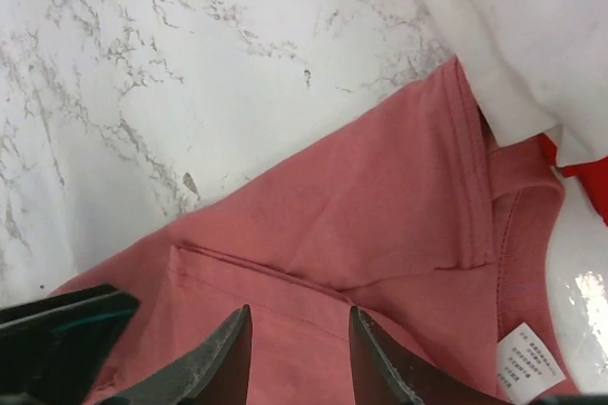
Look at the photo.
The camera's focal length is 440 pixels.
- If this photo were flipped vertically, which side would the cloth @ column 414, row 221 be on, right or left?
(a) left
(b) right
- b
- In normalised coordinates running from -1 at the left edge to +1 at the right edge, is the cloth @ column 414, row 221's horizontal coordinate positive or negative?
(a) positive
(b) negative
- a
